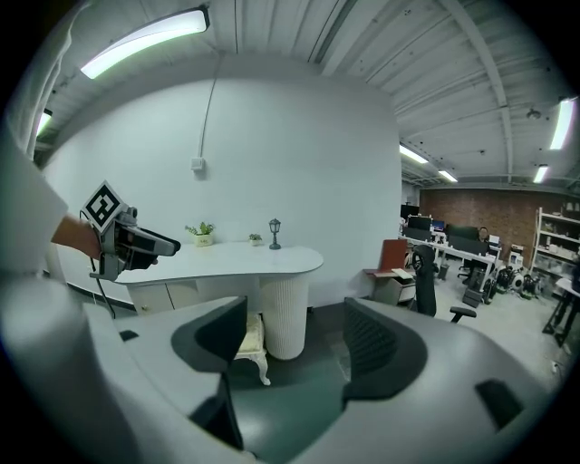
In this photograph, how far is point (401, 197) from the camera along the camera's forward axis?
1.345m

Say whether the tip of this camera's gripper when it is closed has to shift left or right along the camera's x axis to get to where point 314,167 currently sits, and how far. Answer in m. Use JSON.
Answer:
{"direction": "right", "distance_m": 0.183}

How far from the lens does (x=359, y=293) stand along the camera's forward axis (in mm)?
1408

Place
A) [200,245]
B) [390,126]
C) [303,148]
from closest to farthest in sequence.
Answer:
[200,245] < [303,148] < [390,126]

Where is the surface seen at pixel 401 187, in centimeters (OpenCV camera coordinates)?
(126.4, -52.6, 132.5)

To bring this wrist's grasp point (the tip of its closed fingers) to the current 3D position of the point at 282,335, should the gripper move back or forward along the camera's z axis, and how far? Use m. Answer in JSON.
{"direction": "forward", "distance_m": 0.602}

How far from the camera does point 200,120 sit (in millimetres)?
775

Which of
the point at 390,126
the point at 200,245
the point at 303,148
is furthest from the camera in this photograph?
the point at 390,126

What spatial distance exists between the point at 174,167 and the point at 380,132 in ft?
6.492

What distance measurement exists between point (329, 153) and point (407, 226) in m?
3.382

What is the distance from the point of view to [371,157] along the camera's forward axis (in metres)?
1.163

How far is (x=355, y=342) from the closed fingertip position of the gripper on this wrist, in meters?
0.063

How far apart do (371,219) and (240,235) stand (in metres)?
1.220

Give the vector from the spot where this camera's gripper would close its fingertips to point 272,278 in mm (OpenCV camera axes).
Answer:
(-96, 176, 538)

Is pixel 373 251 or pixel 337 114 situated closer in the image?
pixel 337 114

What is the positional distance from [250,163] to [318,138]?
60.8cm

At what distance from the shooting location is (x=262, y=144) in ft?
3.046

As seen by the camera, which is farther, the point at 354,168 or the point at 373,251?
the point at 373,251

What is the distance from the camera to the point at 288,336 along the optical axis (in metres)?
0.717

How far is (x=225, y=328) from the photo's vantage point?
2.49 inches

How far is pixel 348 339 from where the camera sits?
76 mm

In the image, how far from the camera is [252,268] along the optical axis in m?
0.567

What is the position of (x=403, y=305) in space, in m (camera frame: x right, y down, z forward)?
(1.081, 0.726, 1.028)

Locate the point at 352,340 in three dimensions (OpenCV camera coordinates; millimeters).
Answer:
(39, 72, 72)

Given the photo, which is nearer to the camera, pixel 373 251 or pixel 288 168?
pixel 288 168

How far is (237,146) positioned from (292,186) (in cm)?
51.9

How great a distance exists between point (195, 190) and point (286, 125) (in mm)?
875
